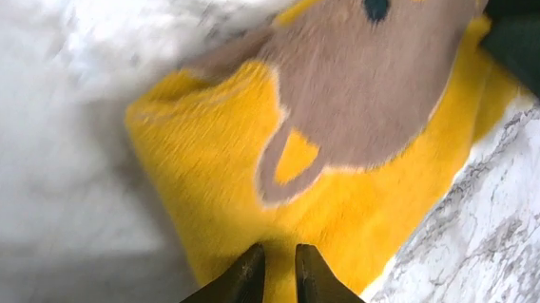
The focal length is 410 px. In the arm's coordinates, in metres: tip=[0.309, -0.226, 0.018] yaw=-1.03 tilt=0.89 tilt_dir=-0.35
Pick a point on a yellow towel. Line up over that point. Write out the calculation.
Yellow towel: pixel (307, 132)
Spot straight below the gripper: (276, 252)
Gap right in the picture ≈ 0.014 m
Gap up in the picture ≈ 0.042 m
Picture right, in the arm's axes = (cos(yaw), sin(yaw)) = (cos(-1.03), sin(-1.03)) = (0.515, -0.857)
Picture up, in the arm's axes = (-sin(yaw), cos(yaw)) = (0.857, 0.515)
Move = gap right × picture right + gap up × picture up = 0.014 × (0.515, -0.857) + 0.042 × (0.857, 0.515) = (0.043, 0.010) m
Target = tip + move = (0.309, -0.226) + (0.043, 0.010) = (0.352, -0.216) m
Distance to move = √(0.043² + 0.010²) = 0.044 m
Lined up to begin with (within 0.02 m)? 0.044 ≥ 0.02, so no
